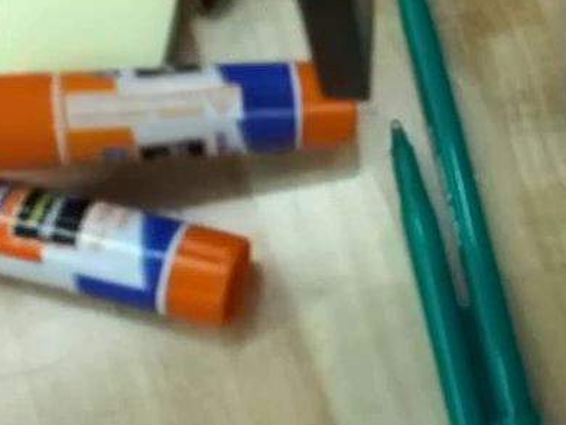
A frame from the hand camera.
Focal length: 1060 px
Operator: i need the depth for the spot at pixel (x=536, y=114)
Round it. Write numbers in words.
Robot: Twenty-two centimetres
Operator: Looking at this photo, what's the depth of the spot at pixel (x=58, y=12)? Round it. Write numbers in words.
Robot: Twenty-three centimetres
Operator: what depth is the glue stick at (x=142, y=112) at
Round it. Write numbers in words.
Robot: Twenty-one centimetres
